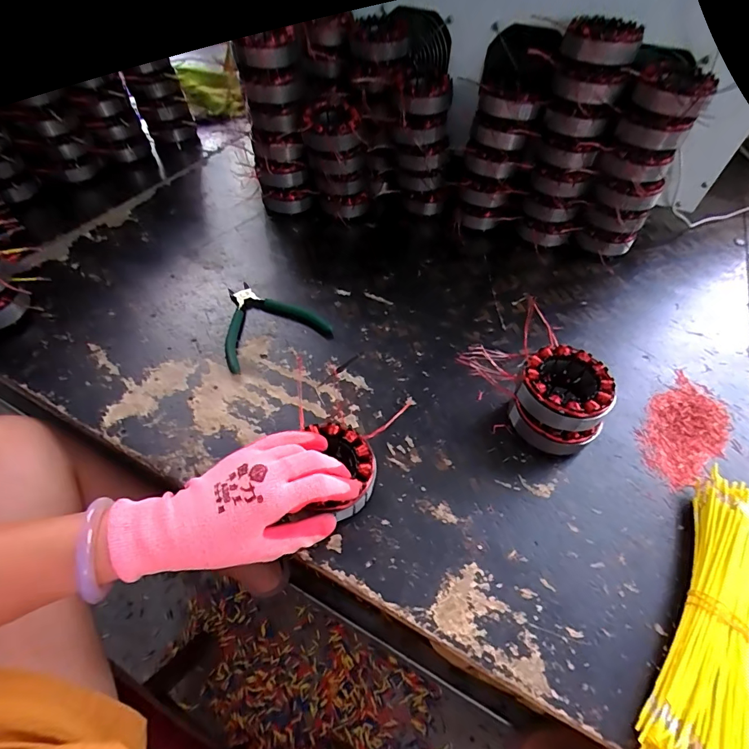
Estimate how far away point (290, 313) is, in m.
0.509
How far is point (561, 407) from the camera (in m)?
0.379
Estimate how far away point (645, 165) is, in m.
0.510
